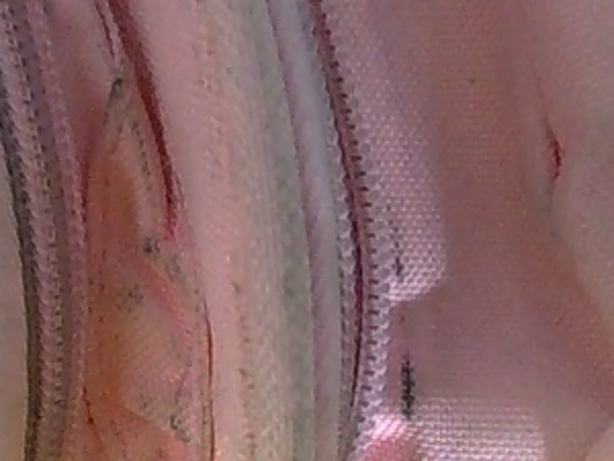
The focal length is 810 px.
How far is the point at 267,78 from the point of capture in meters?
0.07

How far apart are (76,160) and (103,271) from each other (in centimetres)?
1.3

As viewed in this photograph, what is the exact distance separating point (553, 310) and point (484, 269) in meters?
0.01

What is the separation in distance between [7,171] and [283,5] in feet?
0.11

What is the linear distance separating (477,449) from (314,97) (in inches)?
1.78

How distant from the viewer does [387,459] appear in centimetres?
9.1

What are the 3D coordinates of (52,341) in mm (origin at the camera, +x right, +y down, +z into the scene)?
(-28, 12, 87)

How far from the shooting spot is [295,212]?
7.4 cm

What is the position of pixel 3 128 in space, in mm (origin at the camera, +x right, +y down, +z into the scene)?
(-31, -10, 82)

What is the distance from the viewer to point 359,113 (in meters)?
0.08

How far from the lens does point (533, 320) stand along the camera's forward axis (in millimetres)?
95

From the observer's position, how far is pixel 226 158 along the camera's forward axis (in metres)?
0.07

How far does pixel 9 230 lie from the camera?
0.270ft

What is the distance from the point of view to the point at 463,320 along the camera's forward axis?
0.09 meters

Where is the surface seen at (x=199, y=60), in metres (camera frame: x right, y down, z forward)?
(-0.010, -0.015, 0.075)

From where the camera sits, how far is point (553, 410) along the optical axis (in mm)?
95
